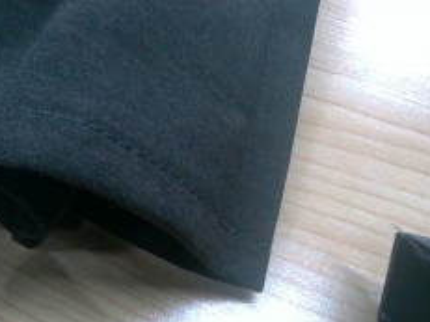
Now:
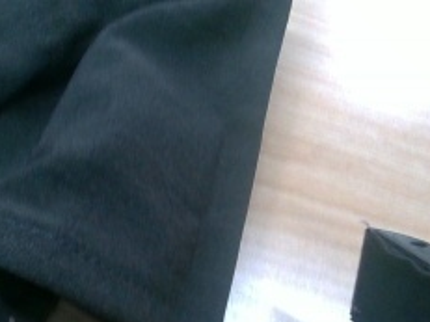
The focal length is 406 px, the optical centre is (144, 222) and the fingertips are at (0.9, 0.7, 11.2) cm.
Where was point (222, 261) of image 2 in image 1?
[272, 171]
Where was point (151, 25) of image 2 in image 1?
out of view
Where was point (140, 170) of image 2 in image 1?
[173, 51]
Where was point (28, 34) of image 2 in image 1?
out of view
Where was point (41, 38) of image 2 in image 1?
out of view
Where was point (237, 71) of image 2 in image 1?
out of view
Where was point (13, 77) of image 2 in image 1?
out of view
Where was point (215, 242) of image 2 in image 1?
[264, 148]
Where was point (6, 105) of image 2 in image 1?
out of view
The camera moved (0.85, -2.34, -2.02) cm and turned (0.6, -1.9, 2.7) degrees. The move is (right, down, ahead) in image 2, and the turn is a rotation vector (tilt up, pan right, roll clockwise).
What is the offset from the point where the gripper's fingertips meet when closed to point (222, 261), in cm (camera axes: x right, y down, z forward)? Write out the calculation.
In image 1: (272, 171)
Lens distortion: small
With the camera's turn undone = (272, 171) rotated by (-0.6, 1.9, -2.7) degrees = (284, 168)
Disparity in y = 168 − 261 = -93 px
Pixels from centre = 168 − 222 = -54 px
Depth = (focal length × move down − pixels from centre × move ahead) / disparity = (406 × (-2.34) − (-54) × (-2.02)) / (-93) = (-950.04 − 109.08) / (-93) = -1059.12 / (-93) = 11.4 cm
Right of the camera = (x − centre x) × depth / focal length = (222 − 144) × 11.4 / 406 = 2.2 cm
Down from the camera = (y − centre y) × depth / focal length = (261 − 222) × 11.4 / 406 = 1.1 cm
From the fingertips = (right, down, depth) − fingertips = (2.2, 1.1, 11.4) − (0.9, 0.7, 11.2) = (1.3, 0.4, 0.2) cm
Would the fingertips close on that exact spot? yes
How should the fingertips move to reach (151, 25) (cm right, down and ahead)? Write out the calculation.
In image 1: out of view, so can't triangulate
Depth by eye ≈ 13.3 cm
Right of the camera = (x − centre x) × depth / focal length = (151 − 144) × 13.3 / 406 = 0.2 cm
Down from the camera = (y − centre y) × depth / focal length = (25 − 222) × 13.3 / 406 = -6.5 cm
From the fingertips = (right, down, depth) − fingertips = (0.2, -6.5, 13.3) − (0.9, 0.7, 11.2) = (-0.7, -7.2, 2.1) cm
Would the fingertips close on that exact spot? no
